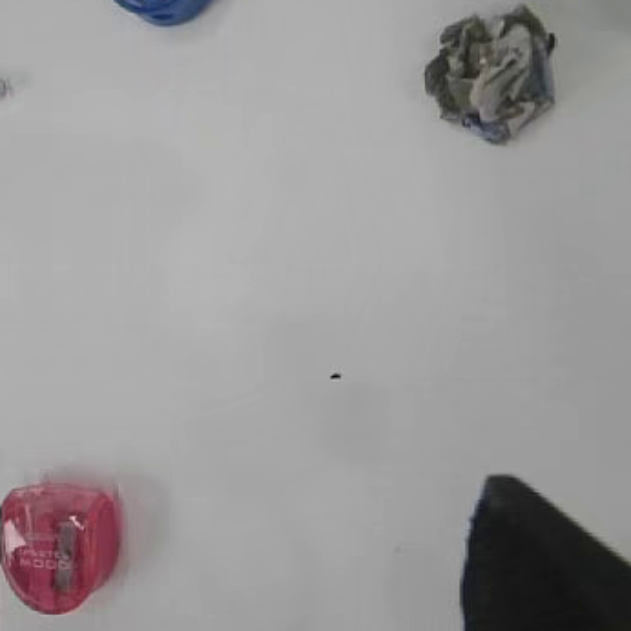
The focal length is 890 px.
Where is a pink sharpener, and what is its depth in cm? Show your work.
Position in the image: (59, 546)
Endpoints: (61, 482), (61, 613)
Size in pixels = 613 − 482 = 131 px
Real size ≈ 4.2 cm
Distance = focal length × real size ÷ size in pixels = 890 × 4.2 ÷ 131 = 28.5 cm
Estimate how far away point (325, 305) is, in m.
0.277
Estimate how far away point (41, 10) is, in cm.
29.5
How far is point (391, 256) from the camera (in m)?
0.270
